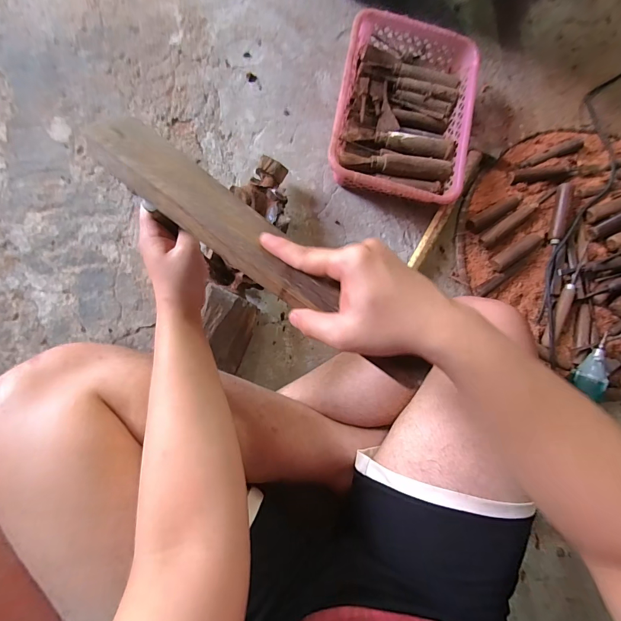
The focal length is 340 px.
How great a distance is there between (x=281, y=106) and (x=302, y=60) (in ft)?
0.318

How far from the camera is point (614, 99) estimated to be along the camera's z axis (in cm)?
65.5

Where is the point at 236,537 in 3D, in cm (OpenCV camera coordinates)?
(-6.0, 18.6, 27.9)

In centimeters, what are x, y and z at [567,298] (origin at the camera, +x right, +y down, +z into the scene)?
(45.6, -2.0, 60.5)

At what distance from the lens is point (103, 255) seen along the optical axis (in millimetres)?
581

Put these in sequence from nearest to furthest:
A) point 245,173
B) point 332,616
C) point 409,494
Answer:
point 332,616
point 409,494
point 245,173

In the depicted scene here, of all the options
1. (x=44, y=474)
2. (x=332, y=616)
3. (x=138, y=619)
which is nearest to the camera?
(x=138, y=619)

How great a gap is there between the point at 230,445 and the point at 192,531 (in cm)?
7.2

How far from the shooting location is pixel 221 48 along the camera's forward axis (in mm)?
618

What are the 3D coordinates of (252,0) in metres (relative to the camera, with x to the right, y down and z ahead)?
(-0.106, -0.563, 0.620)

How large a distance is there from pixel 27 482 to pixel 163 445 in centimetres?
11.2

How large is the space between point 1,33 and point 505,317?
3.142 feet

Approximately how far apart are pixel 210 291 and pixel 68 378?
19.5 cm

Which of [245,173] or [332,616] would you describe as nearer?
[332,616]

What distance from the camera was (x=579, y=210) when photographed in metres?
0.613

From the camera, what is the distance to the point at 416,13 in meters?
0.663

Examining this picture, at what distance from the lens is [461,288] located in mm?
623

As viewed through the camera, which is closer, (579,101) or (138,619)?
(138,619)

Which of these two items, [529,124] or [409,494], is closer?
[409,494]

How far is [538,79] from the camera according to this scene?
65.1cm

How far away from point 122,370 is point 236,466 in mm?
156

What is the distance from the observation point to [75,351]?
35.9cm

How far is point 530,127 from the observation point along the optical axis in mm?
650
